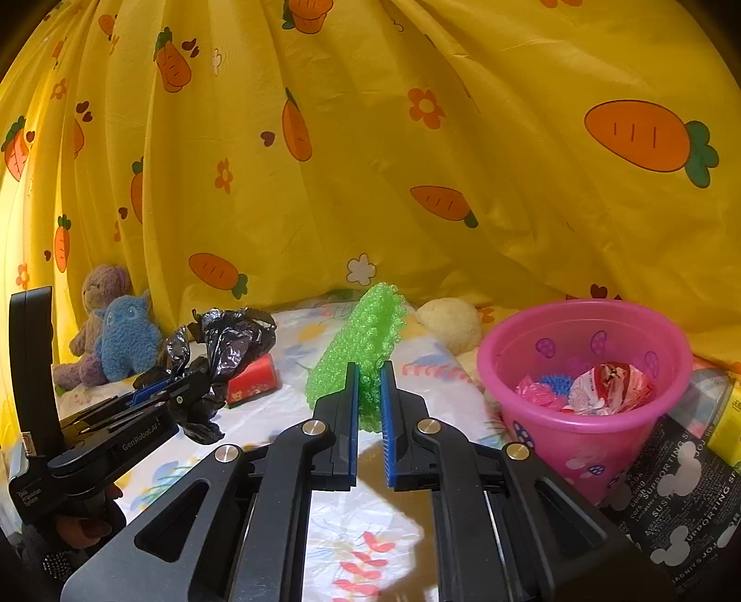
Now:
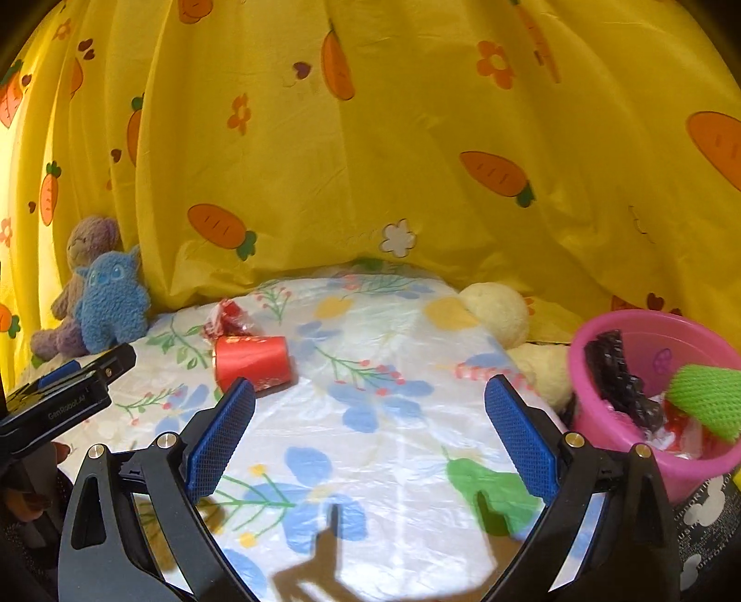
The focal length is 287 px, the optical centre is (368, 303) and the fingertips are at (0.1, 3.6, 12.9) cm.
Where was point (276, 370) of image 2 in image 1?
[264, 380]
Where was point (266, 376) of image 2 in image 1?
[257, 384]
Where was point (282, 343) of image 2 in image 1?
[269, 360]
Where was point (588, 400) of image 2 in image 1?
[497, 386]
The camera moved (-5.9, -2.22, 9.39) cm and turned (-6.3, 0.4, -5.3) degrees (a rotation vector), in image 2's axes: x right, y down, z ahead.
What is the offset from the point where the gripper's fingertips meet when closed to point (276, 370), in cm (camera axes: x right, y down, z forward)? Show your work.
In image 1: (264, 380)
Lens distortion: small
Without the rotation = (264, 380) rotated by (6.3, -0.4, 5.3) degrees = (259, 337)
Parallax in y = 337 - 370 = -33 px
Pixels from centre = 337 - 303 = 34 px
Depth = (focal length * move down - pixels from centre * move ahead) / parallax = (287 * (-2.22) - 34 * 9.39) / (-33) = (-637.14 - 319.26) / (-33) = -956.4 / (-33) = 29.0 cm
Right of the camera ~ -9.9 cm
Down from the camera ~ 7.2 cm
Offset = (right, down, depth) - fingertips = (-9.9, 7.2, 29.0) - (0.1, 3.6, 12.9) = (-10.0, 3.6, 16.1) cm
Is that point where the fingertips would close? no
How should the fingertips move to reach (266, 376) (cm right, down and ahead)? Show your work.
In image 1: (257, 384)
Lens distortion: small
Without the rotation = (257, 384) rotated by (6.3, -0.4, 5.3) degrees = (252, 341)
Parallax in y = 341 - 376 = -35 px
Pixels from centre = 341 - 303 = 38 px
Depth = (focal length * move down - pixels from centre * move ahead) / parallax = (287 * (-2.22) - 38 * 9.39) / (-35) = (-637.14 - 356.82) / (-35) = -993.96 / (-35) = 28.4 cm
Right of the camera ~ -10.8 cm
Down from the camera ~ 7.8 cm
Offset = (right, down, depth) - fingertips = (-10.8, 7.8, 28.4) - (0.1, 3.6, 12.9) = (-10.9, 4.2, 15.5) cm
Is that point where the fingertips would close? no
